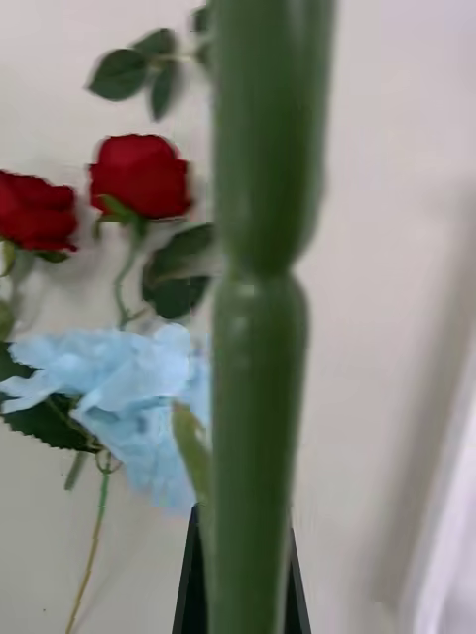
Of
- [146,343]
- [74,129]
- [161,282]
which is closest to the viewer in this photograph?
[146,343]

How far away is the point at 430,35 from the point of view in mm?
289

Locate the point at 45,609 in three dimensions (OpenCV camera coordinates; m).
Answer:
(-0.169, 0.263, 0.347)

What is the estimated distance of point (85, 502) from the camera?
345 mm

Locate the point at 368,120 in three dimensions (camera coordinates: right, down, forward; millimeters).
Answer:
(104, -153, 298)

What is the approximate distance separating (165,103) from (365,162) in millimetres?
195

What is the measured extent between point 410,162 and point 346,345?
0.14 meters

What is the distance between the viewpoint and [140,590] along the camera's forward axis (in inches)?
12.51

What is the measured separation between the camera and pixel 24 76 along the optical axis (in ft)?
1.44

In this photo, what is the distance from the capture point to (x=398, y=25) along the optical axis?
0.30 m

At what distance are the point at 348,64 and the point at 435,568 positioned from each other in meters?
0.36

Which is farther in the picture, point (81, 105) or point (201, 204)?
point (81, 105)

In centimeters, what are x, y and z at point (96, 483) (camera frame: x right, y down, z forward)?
(-12.1, 14.7, 34.4)

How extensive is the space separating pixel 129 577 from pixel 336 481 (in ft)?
0.64

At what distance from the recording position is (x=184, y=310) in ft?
1.07

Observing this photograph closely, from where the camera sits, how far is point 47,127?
417 mm

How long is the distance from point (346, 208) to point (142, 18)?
0.30 metres

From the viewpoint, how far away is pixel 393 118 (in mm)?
292

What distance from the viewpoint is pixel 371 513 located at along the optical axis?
26.6 cm

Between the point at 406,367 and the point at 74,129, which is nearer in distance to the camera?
the point at 406,367

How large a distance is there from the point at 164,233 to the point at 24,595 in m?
0.36

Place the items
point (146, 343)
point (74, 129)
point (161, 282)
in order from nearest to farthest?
point (146, 343), point (161, 282), point (74, 129)

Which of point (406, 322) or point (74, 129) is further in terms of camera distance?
point (74, 129)
